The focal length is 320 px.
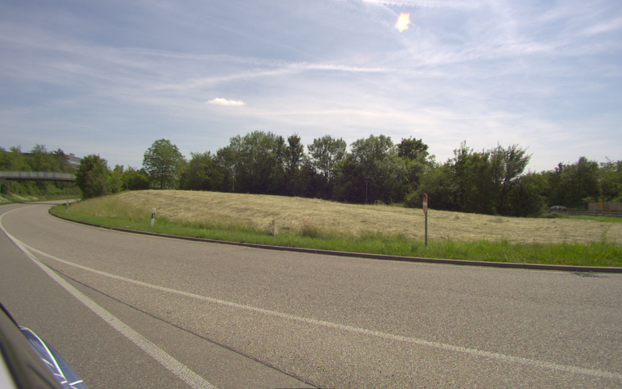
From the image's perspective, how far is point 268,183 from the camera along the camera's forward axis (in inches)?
2259

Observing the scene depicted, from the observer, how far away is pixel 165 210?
2480cm

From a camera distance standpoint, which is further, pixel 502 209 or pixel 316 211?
pixel 502 209

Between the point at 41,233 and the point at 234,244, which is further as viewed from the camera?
the point at 41,233

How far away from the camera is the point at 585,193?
57.3m

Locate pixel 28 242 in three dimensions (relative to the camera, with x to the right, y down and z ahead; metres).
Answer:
(-10.30, 1.77, 12.00)

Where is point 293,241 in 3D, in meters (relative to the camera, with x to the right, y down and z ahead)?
(-0.39, 1.45, 9.95)

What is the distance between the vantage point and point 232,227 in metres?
13.7

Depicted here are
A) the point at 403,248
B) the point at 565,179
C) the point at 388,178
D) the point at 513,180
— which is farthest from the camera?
the point at 565,179

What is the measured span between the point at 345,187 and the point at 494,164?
18144mm

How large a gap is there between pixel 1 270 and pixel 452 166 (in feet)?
136

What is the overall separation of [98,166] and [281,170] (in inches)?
1269

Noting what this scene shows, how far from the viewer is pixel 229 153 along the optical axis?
59376 mm

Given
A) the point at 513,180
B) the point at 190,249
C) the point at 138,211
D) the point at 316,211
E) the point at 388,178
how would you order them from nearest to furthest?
the point at 190,249
the point at 316,211
the point at 138,211
the point at 513,180
the point at 388,178

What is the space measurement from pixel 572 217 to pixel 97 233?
38.6 meters

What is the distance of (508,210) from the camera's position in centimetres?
3427

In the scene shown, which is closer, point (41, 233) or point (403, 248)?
point (403, 248)

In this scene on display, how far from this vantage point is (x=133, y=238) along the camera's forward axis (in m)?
13.1

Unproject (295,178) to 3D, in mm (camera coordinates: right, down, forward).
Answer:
(-1823, -2390, 53533)

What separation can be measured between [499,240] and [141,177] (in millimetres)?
72673

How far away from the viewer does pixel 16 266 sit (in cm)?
745

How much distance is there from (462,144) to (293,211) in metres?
29.3

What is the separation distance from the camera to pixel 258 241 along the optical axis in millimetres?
10269
